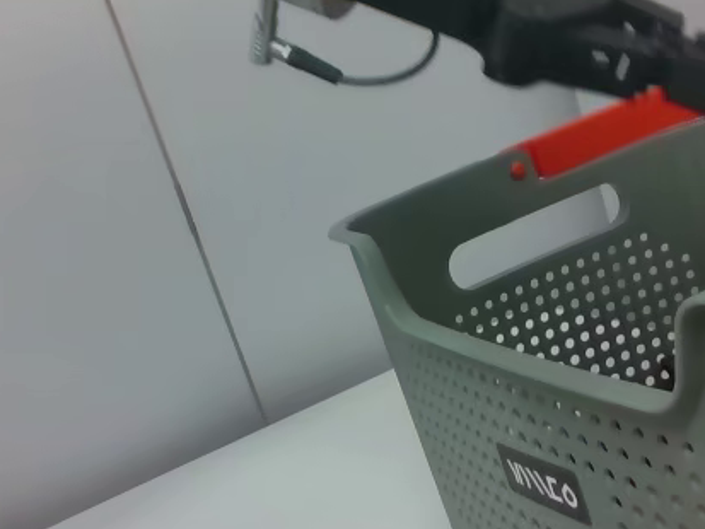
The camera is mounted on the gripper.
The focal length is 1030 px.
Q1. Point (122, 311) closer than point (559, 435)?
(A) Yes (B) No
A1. (B)

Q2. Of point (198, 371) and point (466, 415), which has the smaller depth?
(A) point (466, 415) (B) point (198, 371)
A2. (A)

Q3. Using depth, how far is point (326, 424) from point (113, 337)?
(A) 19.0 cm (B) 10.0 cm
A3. (A)

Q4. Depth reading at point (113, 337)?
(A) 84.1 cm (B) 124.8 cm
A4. (A)

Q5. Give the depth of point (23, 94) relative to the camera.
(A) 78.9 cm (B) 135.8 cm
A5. (A)

